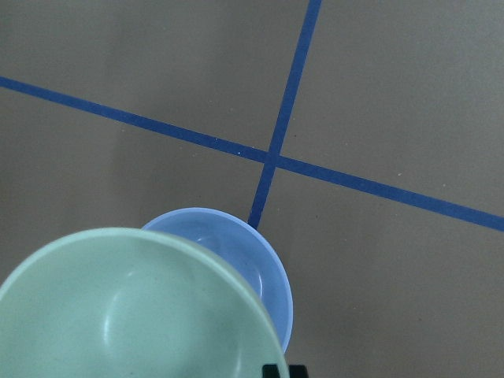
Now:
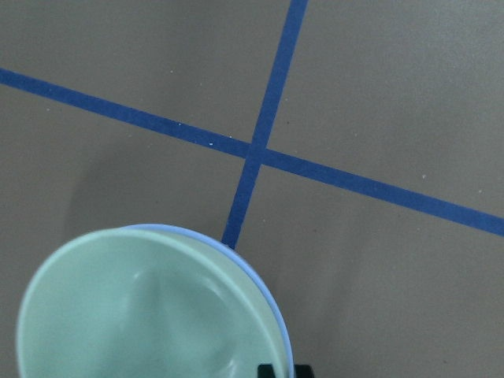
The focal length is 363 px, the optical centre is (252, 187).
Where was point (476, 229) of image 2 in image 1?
[441, 214]
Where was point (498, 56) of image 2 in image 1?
[456, 81]
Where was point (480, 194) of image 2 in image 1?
[444, 187]
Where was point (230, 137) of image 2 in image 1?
[253, 147]
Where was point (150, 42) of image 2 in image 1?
[195, 80]
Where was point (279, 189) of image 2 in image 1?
[289, 185]
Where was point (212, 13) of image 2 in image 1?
[239, 57]
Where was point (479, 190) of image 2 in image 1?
[443, 184]
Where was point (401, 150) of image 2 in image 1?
[381, 155]
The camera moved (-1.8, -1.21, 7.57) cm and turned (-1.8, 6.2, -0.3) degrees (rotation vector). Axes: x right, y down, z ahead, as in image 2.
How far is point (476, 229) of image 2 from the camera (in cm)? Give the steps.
Same point in image 1: (441, 214)
Lens distortion: small
Corrected for the turn = (441, 214) rotated by (1.8, -6.2, 0.3) degrees = (393, 202)
Shift in x = 393 − 476 = -83 px
Pixels from centre = 393 − 252 = 141 px
Depth = (focal length × move right − pixels from centre × move ahead) / shift = (363 × (-1.8) − 141 × 7.57) / (-83) = (-653.4 − 1067.37) / (-83) = -1720.77 / (-83) = 20.7 cm
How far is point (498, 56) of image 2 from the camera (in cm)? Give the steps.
Same point in image 1: (456, 81)
Lens distortion: small
Corrected for the turn = (456, 81) rotated by (1.8, -6.2, 0.3) degrees = (409, 75)
Shift in x = 409 − 498 = -89 px
Pixels from centre = 409 − 252 = 157 px
Depth = (focal length × move right − pixels from centre × move ahead) / shift = (363 × (-1.8) − 157 × 7.57) / (-89) = (-653.4 − 1188.49) / (-89) = -1841.89 / (-89) = 20.7 cm
